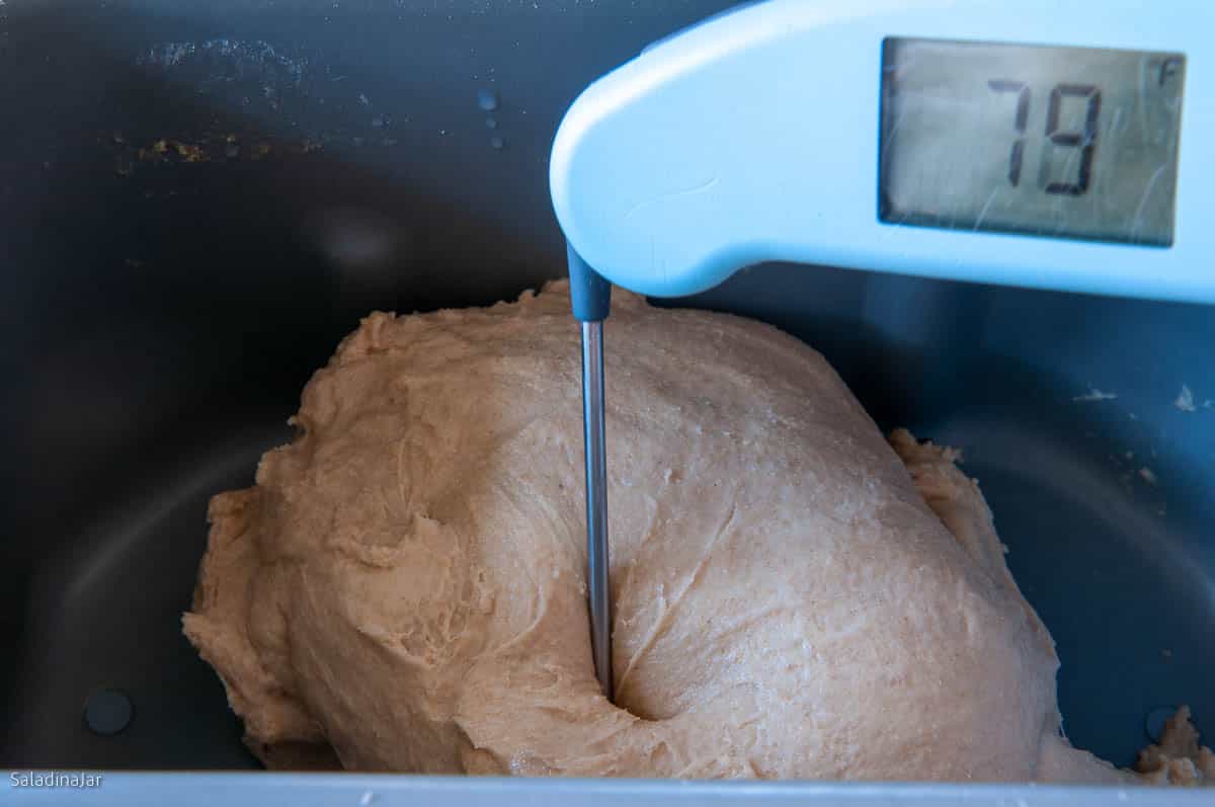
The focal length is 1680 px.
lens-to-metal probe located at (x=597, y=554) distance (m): 0.28
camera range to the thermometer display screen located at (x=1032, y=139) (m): 0.21
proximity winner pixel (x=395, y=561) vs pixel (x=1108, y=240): pixel (x=1108, y=240)
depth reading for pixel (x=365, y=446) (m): 0.32
